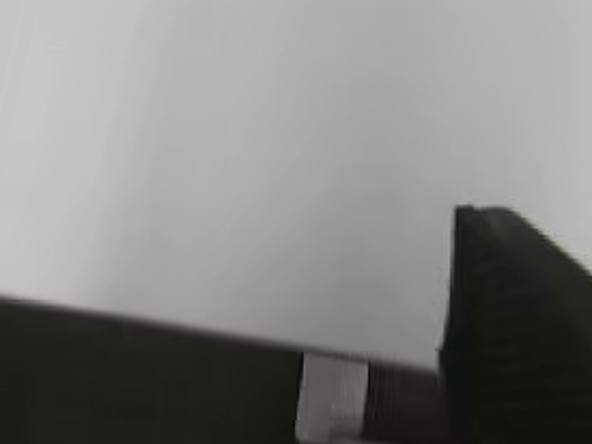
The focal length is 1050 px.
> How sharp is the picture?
Rather blurry, with little fine detail.
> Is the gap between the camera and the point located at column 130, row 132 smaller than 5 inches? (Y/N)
N
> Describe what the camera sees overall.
A plain, pale grey surface fills most of the view, with a slanted edge along its bottom. Below that edge is a very dark area with a short light grey strip in it. A dark, tapered shape, probably a gripper finger, rises at the right.
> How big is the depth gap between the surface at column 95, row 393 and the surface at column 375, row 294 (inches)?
33.2 inches
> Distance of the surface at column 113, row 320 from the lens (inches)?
12.8 inches
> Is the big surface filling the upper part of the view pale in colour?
Yes, it's light grey.
